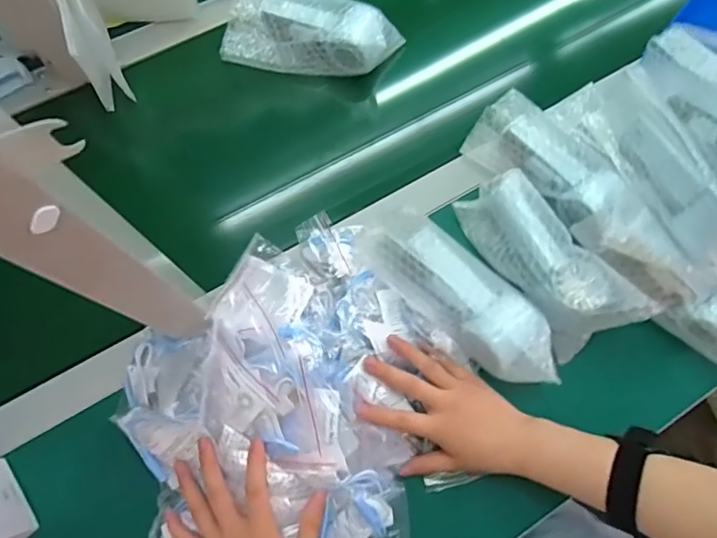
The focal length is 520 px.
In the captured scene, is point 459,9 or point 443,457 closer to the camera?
point 443,457

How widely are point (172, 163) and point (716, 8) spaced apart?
733mm

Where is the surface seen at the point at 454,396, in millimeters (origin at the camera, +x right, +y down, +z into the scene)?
(86, 111, 477)

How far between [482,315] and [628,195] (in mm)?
196

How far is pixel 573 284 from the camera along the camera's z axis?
49.0cm

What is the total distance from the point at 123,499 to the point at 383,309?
374 mm

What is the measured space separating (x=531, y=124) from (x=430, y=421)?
0.309m

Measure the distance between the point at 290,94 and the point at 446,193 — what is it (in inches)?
15.16

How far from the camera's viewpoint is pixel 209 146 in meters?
0.833

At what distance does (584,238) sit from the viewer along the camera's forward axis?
51.2 cm

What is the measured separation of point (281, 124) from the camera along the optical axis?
2.845 feet

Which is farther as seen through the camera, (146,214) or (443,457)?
(146,214)

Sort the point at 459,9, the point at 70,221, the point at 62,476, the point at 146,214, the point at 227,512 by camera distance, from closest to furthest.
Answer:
the point at 70,221
the point at 227,512
the point at 62,476
the point at 146,214
the point at 459,9

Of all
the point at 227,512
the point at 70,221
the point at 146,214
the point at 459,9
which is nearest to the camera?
the point at 70,221

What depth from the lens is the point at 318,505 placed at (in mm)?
467

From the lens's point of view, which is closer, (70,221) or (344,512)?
(70,221)

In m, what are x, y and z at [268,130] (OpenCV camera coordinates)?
(-0.152, -0.236, 0.865)

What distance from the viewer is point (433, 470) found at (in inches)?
19.16

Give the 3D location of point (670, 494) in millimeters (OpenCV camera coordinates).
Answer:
(221, 157, 386)

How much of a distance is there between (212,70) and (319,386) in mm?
552

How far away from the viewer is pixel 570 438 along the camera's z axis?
0.446 metres

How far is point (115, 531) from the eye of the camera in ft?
1.999

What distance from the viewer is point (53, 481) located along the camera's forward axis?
57.6cm
